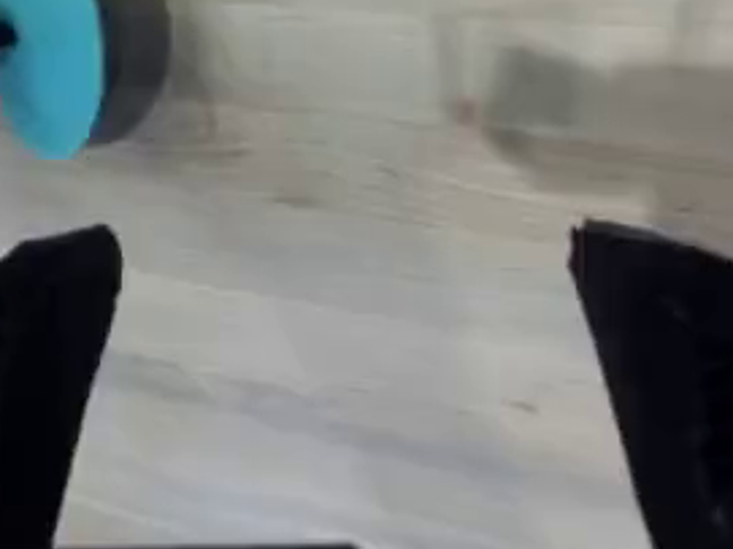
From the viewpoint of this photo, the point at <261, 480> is 50.9 cm away.
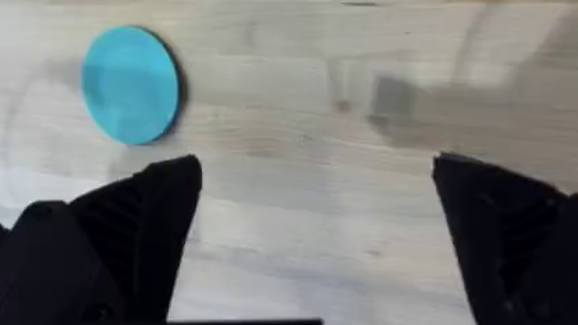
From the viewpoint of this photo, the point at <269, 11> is 43.5 cm away.
